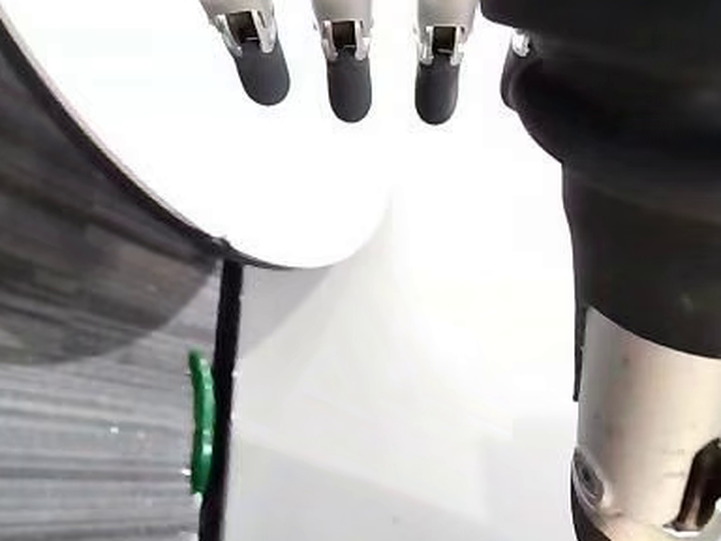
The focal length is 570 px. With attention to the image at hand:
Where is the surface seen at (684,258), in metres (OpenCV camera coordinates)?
(0.037, -0.001, 0.061)

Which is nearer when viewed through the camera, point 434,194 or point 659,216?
point 659,216

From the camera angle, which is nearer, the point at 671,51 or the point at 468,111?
the point at 671,51

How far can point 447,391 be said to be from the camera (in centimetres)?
71.0

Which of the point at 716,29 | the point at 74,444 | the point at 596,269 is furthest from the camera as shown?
the point at 74,444

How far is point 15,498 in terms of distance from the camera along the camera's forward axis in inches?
25.82

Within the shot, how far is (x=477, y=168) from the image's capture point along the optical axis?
0.833 m

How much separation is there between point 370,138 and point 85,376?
0.478m

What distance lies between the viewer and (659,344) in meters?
0.069

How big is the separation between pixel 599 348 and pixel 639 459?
0.065 ft

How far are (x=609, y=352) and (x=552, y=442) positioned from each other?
607mm

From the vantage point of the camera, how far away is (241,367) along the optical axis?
34.50 inches

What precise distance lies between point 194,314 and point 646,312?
0.890 meters

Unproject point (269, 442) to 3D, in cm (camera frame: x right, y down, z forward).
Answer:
(-12.3, 23.7, 80.5)

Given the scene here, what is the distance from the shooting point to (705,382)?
0.070m

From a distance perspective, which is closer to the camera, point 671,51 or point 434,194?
point 671,51

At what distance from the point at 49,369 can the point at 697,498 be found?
0.757m

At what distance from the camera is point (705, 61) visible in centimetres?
4.8

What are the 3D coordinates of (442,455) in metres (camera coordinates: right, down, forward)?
(0.100, 0.223, 0.683)

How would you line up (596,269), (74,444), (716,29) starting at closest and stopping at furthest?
(716,29) < (596,269) < (74,444)

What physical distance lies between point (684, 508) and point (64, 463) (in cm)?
75.7

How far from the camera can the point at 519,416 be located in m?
0.657

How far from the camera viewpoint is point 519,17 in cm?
6.2
